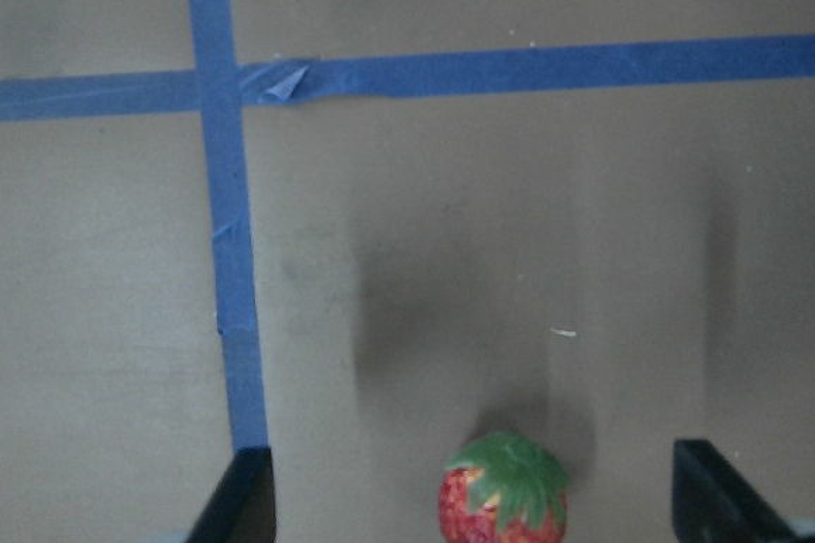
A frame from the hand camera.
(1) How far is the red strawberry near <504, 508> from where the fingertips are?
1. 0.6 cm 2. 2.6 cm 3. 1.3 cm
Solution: 2. 2.6 cm
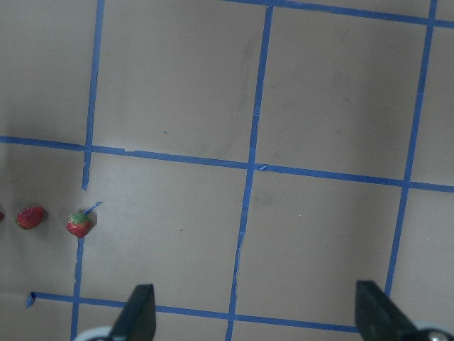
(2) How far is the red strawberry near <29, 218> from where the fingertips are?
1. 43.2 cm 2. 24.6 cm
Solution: 1. 43.2 cm
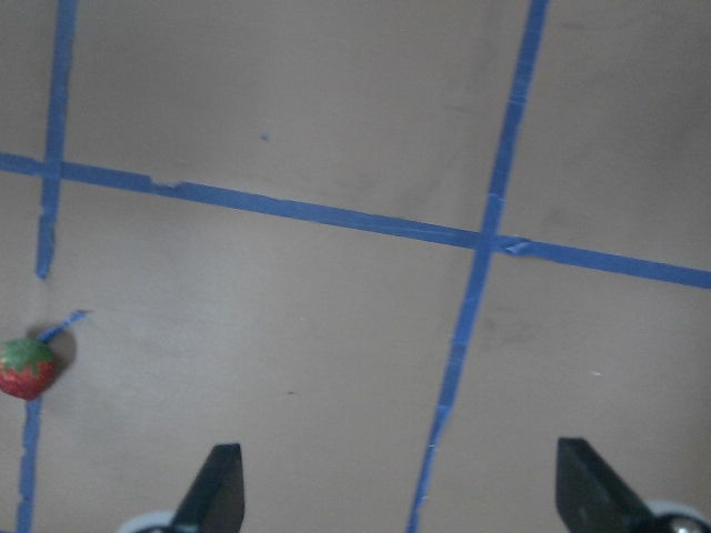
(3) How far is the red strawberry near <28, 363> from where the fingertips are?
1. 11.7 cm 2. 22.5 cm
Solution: 2. 22.5 cm
